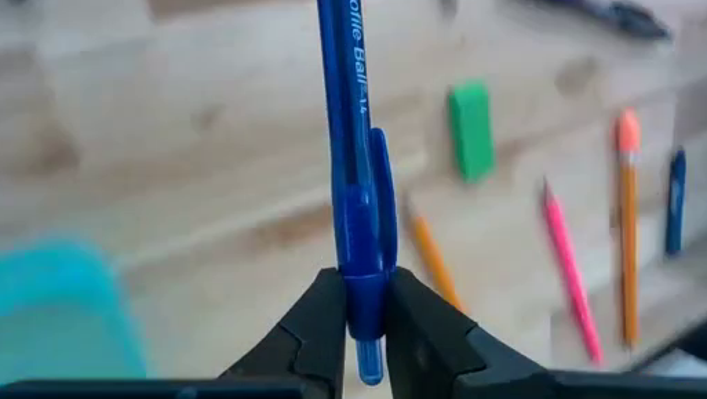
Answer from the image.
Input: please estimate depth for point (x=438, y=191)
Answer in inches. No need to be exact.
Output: Roughly 10 in.
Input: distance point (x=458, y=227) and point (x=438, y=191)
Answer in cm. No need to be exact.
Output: Roughly 3 cm.
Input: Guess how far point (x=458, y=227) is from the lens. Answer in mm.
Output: Roughly 257 mm.
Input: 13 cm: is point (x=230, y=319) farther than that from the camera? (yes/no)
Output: Yes.
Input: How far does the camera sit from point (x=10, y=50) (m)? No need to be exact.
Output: Roughly 0.14 m.
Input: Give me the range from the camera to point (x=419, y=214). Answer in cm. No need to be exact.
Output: Roughly 24 cm.
